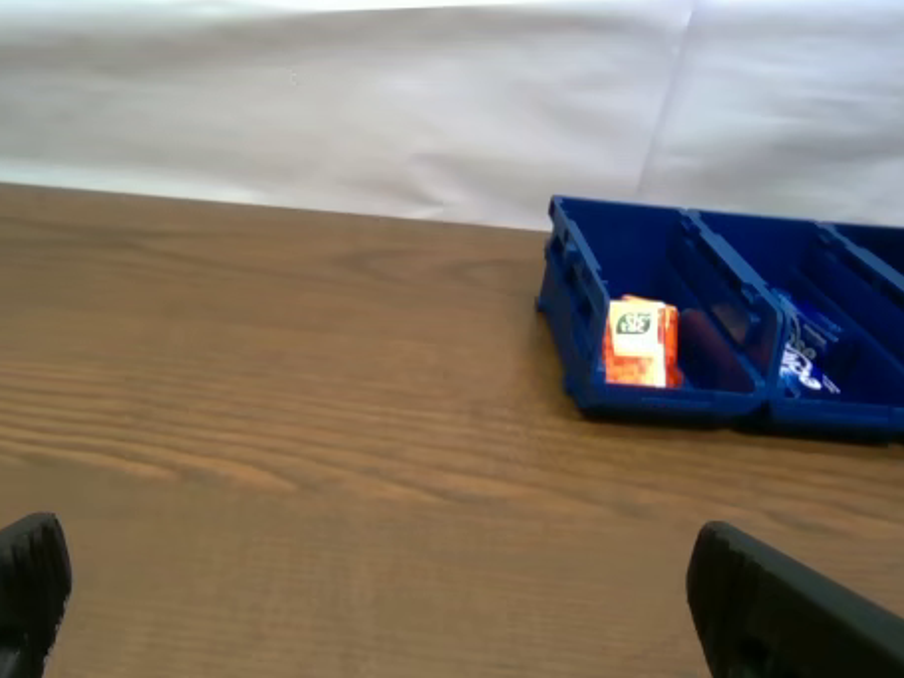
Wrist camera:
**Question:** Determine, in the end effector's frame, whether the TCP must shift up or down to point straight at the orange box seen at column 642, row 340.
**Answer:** down

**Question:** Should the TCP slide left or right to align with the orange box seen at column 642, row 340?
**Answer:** right

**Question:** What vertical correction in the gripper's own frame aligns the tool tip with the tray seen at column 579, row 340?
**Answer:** down: 10.9cm

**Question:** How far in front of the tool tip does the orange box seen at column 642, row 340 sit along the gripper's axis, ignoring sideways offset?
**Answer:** roughly 27.1cm

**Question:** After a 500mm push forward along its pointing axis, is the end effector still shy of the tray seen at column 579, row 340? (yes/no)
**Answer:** no

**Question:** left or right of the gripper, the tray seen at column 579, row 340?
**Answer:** right

